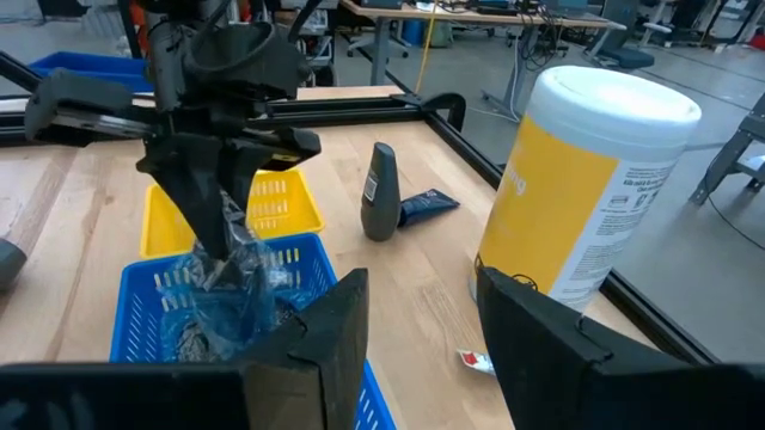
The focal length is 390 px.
How wide does the dark bottle at <380, 197> measure?
Answer: Approximately 4 centimetres.
What depth does the camera see the dark bottle at <380, 197> at?
Answer: 40 centimetres, roughly.
